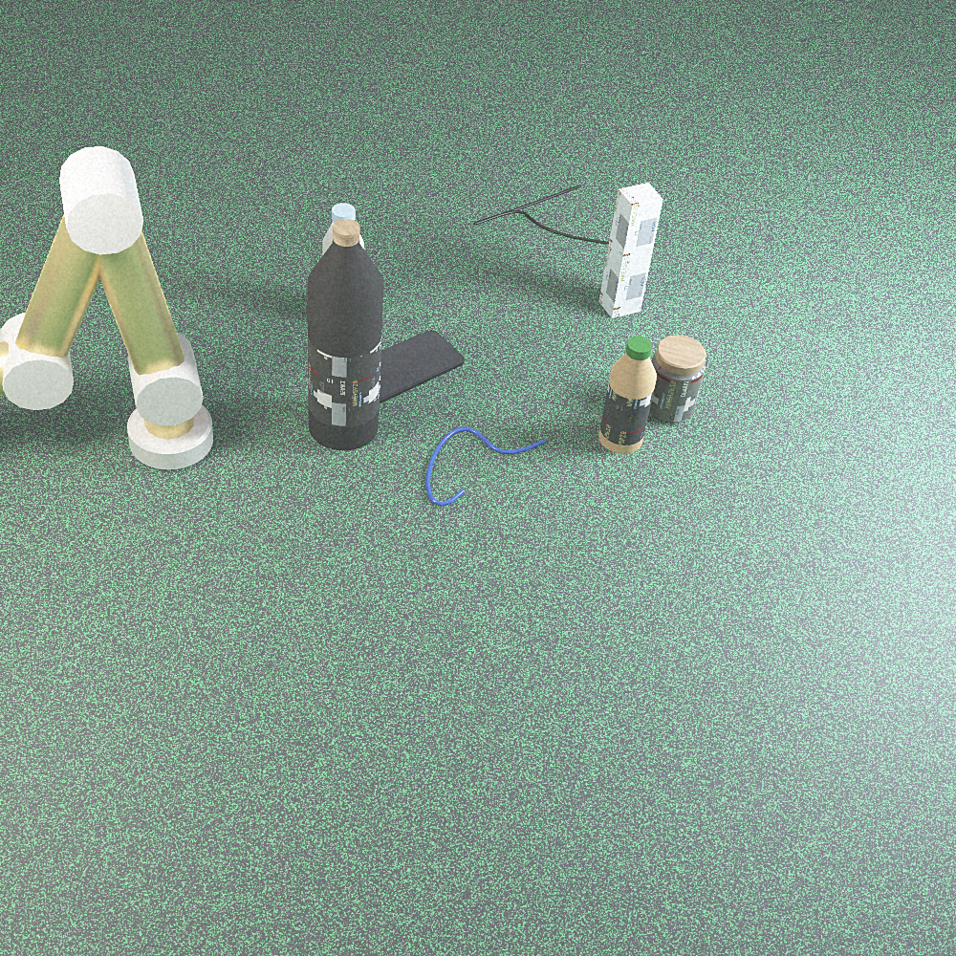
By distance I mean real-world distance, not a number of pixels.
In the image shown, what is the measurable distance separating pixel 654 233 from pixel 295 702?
81.2 centimetres

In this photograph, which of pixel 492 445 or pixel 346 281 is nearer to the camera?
pixel 346 281

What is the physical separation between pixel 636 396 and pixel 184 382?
1.770 ft

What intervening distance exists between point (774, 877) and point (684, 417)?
2.123 ft

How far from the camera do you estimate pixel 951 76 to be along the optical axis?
2594mm

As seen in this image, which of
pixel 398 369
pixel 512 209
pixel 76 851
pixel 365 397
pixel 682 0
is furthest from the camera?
pixel 682 0

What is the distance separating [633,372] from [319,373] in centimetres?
37.7

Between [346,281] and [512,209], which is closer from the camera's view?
[346,281]

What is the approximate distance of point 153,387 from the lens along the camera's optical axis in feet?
5.64

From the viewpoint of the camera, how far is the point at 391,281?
209.3cm

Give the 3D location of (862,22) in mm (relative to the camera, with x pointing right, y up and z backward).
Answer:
(696, 824, -2700)

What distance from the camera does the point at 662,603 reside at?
1.73 meters

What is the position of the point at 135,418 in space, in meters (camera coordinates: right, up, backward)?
(-0.418, 0.073, -1.820)

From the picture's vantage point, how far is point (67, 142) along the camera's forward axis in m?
2.26

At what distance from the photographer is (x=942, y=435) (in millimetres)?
1960

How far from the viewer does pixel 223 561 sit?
5.645ft

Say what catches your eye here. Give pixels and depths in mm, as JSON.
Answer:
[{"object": "jar", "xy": [677, 378], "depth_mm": 1877}]

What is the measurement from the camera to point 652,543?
1790 mm
